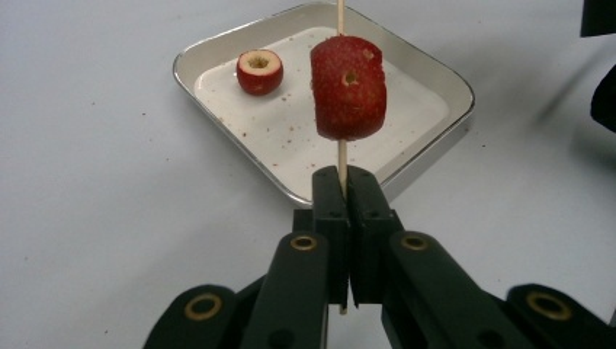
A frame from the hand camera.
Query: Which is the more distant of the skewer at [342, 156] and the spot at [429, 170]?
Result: spot at [429, 170]
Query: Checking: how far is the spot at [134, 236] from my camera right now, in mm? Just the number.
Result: 146
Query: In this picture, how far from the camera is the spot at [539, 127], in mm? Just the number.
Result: 216
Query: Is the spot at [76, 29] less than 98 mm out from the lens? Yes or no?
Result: no
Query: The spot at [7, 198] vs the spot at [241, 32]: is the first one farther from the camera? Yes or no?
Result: no
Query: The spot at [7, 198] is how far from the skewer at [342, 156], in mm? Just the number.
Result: 165
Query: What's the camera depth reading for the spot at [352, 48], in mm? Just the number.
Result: 86
